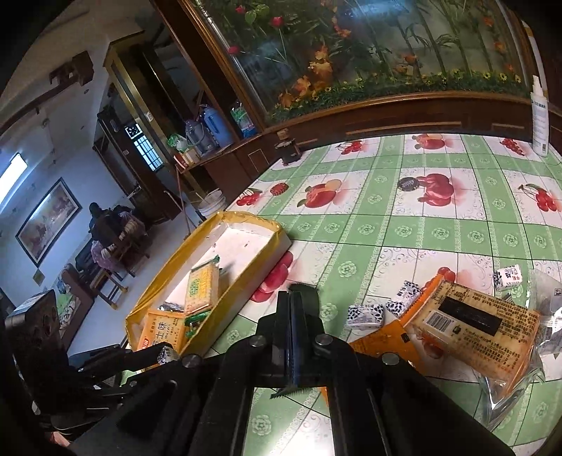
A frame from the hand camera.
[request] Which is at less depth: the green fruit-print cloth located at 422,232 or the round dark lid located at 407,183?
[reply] green fruit-print cloth
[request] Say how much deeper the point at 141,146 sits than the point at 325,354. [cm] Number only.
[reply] 362.1
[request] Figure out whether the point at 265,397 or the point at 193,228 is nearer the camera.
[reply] point at 265,397
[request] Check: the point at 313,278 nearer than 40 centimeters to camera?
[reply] yes
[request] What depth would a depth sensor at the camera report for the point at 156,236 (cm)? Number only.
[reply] 325.8
